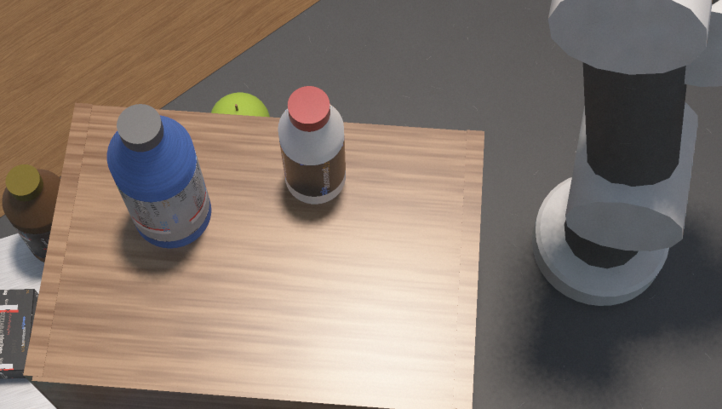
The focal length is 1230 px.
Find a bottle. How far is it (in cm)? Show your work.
Pixel: (312, 146)
Edges: (280, 149), (344, 141)
Size in the image = sqrt((344 - 280)**2 + (149 - 141)**2) = 64 px
Physical size ~ 4.8 cm
Depth = focal length * physical size / size in the image = 1230 * 4.8 / 64 = 92.2 cm
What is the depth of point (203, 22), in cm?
234.1
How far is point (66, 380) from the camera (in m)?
0.922
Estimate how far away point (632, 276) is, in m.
1.148
